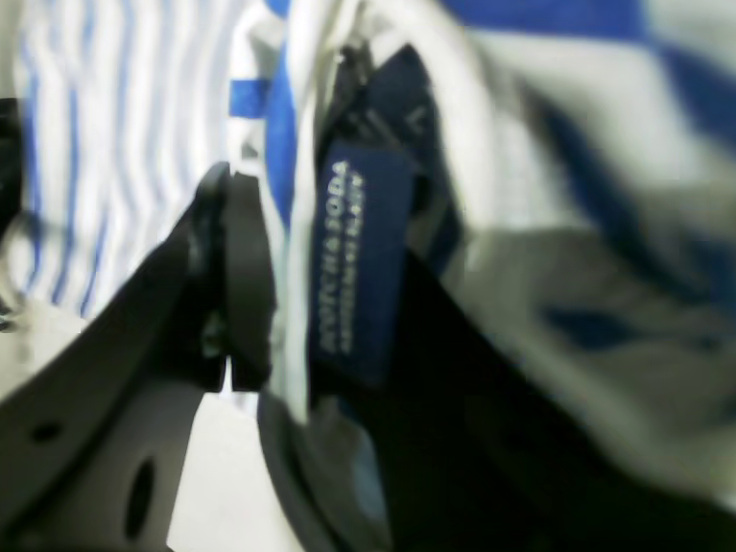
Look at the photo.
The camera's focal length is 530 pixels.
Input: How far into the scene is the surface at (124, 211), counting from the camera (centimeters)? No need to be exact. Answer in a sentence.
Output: The surface at (124, 211) is at a depth of 27 centimeters.
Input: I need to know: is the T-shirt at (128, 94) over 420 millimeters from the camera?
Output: No
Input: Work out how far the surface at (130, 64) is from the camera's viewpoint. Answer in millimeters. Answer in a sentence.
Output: From the viewpoint of this photo, the surface at (130, 64) is 251 millimeters away.
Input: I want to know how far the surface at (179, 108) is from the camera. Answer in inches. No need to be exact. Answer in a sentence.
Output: The surface at (179, 108) has a depth from the camera of 10 inches.
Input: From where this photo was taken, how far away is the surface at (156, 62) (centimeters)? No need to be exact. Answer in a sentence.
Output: In this image, the depth of the surface at (156, 62) is roughly 25 centimeters.
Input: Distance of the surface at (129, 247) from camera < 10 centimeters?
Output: No
